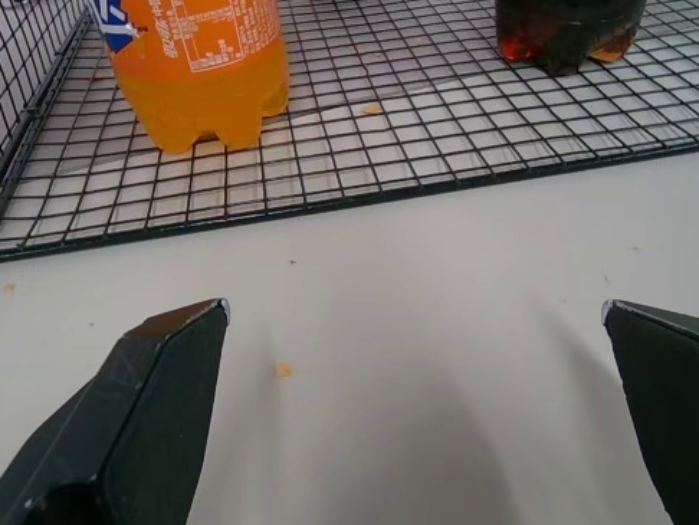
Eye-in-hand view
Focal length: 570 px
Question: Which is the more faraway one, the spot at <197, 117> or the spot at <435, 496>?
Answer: The spot at <197, 117>.

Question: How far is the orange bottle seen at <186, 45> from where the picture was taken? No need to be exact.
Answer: Approximately 199 millimetres.

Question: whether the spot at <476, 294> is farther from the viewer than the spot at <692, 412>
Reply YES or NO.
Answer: YES.

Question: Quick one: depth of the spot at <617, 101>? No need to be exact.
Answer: Approximately 232 millimetres.

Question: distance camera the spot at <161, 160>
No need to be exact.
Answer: Approximately 234 millimetres.

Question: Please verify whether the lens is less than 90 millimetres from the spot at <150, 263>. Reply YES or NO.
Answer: NO.

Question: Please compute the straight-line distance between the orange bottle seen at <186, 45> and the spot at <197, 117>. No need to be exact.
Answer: Approximately 27 millimetres.

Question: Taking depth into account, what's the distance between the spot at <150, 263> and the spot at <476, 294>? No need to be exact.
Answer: Approximately 104 millimetres.

